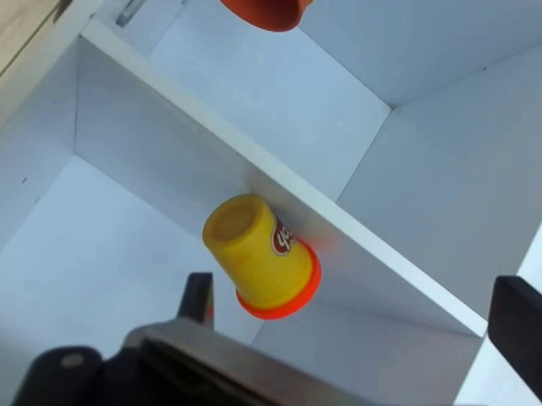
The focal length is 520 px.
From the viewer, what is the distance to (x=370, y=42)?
515mm

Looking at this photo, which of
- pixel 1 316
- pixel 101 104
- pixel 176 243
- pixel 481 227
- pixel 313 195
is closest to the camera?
pixel 313 195

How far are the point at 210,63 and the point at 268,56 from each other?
64 mm

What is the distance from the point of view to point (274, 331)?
47.6 centimetres

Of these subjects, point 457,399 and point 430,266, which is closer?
point 457,399

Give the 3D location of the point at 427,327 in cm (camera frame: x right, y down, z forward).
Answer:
(9.1, 7.3, 30.3)

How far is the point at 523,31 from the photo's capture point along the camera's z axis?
1.336ft

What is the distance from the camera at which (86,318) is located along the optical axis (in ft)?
1.485

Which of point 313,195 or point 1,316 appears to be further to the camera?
point 1,316

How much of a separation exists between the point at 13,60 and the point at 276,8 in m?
1.400

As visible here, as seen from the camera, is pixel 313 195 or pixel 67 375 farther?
pixel 313 195

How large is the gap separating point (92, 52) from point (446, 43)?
1.119ft

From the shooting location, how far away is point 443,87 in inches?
20.01

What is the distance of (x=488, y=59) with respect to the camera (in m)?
0.450

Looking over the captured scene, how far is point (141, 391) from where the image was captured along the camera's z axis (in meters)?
0.110

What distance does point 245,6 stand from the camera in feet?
1.185

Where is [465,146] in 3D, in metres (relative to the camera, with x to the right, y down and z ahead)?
(0.150, -0.043, 0.407)

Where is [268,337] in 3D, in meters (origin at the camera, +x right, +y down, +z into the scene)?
(-0.003, 0.125, 0.479)

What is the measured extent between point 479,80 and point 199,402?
17.18 inches

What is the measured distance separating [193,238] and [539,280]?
0.999 feet

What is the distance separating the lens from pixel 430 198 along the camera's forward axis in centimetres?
40.0

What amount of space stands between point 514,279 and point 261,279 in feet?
0.451

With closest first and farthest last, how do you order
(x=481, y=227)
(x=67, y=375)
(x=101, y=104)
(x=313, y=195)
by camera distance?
(x=67, y=375), (x=313, y=195), (x=101, y=104), (x=481, y=227)
